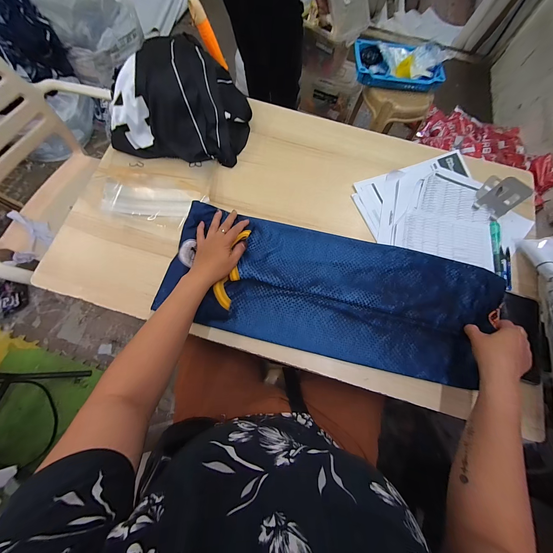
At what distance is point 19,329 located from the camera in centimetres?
101.3

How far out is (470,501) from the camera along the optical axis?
31.3 cm

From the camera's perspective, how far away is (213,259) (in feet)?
1.40

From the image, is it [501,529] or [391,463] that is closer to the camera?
[501,529]

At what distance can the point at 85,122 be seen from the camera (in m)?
1.34

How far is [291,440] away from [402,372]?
0.871ft

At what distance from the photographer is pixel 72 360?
3.283ft

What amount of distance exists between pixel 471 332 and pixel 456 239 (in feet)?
0.68

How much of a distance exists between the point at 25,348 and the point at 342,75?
6.726ft

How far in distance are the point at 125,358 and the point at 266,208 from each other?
38.4cm

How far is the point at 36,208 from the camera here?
750 millimetres

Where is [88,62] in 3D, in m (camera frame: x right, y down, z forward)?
(-1.019, -1.158, 1.266)

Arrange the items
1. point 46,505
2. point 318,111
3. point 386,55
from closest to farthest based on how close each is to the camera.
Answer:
point 46,505, point 386,55, point 318,111

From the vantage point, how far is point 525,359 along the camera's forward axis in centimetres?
36.7

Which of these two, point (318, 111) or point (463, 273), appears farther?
point (318, 111)

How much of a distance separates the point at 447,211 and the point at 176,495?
0.66 metres

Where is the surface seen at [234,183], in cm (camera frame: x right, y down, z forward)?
(-9.7, -21.6, 54.2)

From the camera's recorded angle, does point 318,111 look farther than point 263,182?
Yes

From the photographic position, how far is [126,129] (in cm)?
49.2

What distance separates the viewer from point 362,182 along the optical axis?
544 mm

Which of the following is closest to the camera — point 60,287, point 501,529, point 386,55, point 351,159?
point 501,529

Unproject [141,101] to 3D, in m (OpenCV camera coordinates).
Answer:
(-0.271, -0.349, 0.467)

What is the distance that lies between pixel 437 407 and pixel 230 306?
0.42 meters
